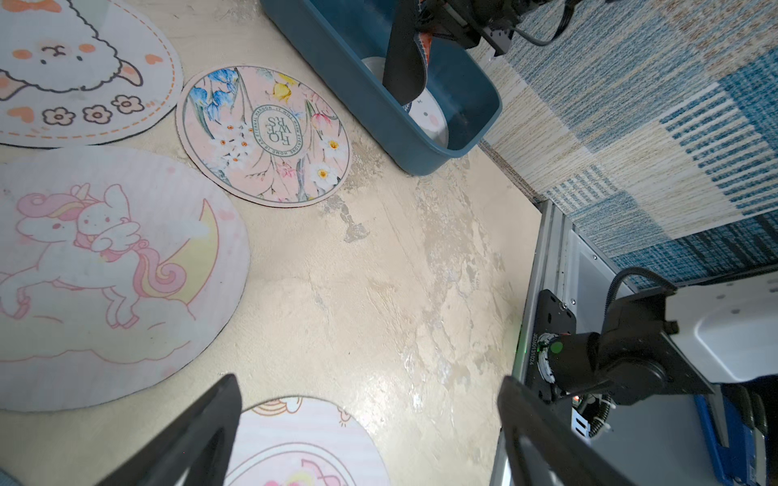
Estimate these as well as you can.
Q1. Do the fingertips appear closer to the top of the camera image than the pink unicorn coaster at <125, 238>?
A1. no

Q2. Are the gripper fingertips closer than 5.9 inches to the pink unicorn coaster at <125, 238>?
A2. no

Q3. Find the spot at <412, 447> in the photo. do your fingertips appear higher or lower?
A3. higher

